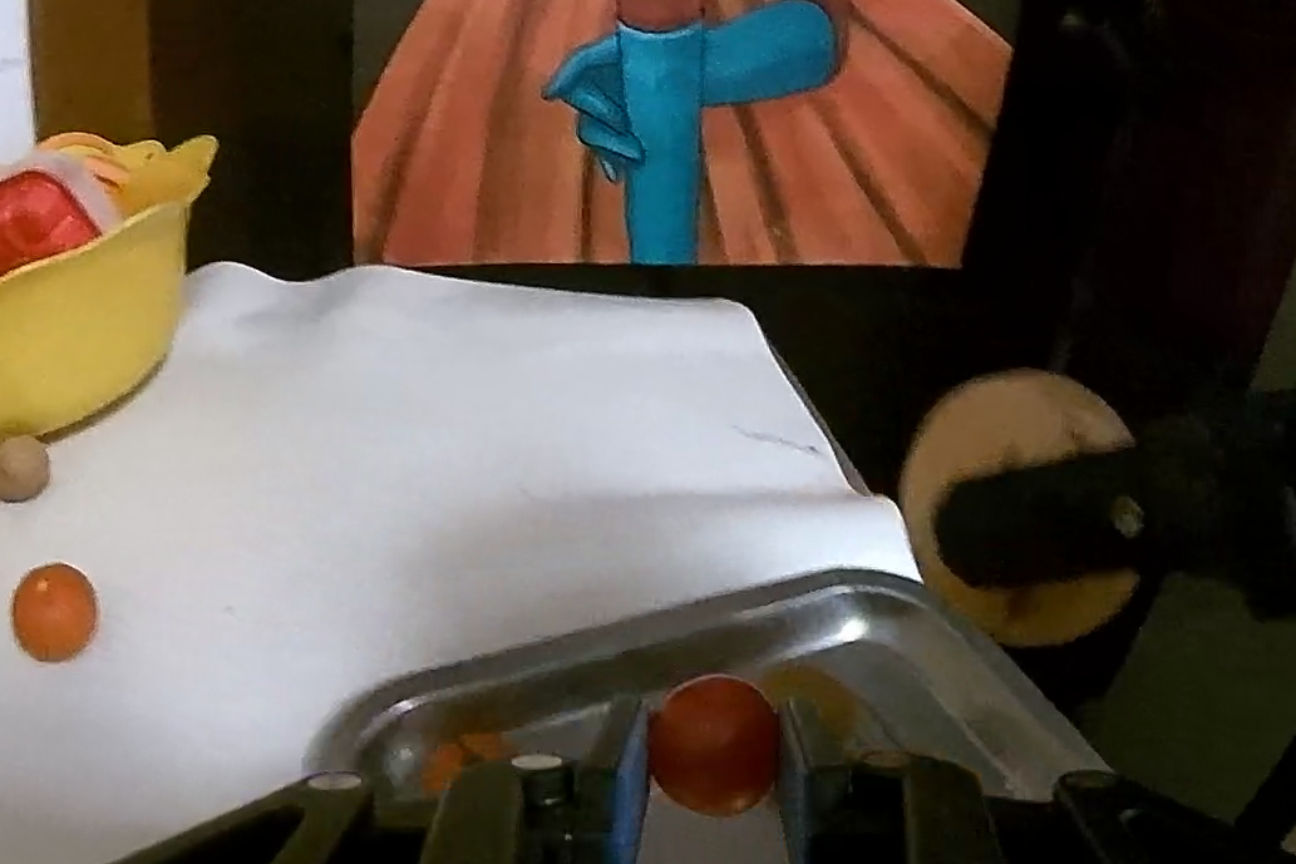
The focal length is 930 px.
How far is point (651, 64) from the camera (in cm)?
71.2
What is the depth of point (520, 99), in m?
0.699
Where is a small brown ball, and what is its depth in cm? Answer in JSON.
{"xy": [16, 470], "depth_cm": 30.2}
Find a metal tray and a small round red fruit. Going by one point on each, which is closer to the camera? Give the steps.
Metal tray: pixel (867, 612), depth ≈ 30.4 cm
Small round red fruit: pixel (717, 744), depth ≈ 13.5 cm
Comparison: 13.5 < 30.4
Closer: small round red fruit
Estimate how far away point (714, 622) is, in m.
0.287
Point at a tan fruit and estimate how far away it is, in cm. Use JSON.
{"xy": [1005, 418], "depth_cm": 15.2}
